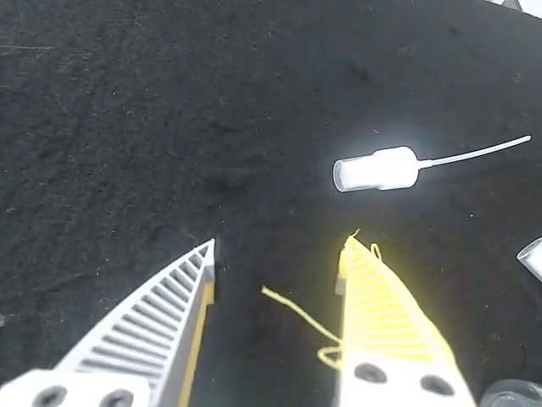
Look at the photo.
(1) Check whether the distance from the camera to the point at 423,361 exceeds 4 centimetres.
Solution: yes
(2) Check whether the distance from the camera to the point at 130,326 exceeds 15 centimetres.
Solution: no
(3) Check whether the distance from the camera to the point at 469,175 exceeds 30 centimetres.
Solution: no
